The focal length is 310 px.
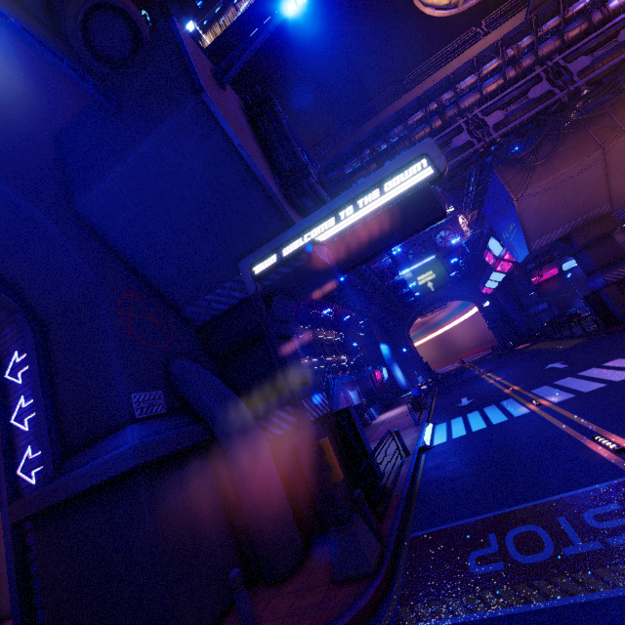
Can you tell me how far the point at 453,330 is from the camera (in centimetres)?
7375

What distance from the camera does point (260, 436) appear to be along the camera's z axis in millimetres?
8375

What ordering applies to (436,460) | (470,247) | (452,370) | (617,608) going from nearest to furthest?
(617,608), (436,460), (470,247), (452,370)

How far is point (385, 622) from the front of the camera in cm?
481

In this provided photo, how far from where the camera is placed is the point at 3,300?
8.72 meters

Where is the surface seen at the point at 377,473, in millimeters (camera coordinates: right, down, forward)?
(2284, 5651, 10992)

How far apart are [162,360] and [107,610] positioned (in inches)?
212

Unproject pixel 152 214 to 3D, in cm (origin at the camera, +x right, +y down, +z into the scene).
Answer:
(-449, -276, 880)

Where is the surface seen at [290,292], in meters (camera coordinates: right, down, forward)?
(-0.80, -0.73, 11.43)

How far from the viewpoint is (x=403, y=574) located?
5.75m

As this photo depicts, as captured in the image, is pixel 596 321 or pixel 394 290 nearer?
pixel 596 321

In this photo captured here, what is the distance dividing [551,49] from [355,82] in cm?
5541

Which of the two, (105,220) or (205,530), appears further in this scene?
(105,220)

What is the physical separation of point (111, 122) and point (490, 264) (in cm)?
3771

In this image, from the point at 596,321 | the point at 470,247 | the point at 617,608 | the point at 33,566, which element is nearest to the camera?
the point at 617,608

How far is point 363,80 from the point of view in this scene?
246 feet

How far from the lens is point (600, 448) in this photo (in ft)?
23.4

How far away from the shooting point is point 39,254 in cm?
839

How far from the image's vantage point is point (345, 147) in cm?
2203

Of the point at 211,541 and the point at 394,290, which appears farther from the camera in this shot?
the point at 394,290

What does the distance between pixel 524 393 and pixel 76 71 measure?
20508mm

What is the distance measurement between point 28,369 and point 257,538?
766 cm

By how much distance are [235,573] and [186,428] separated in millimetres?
3294
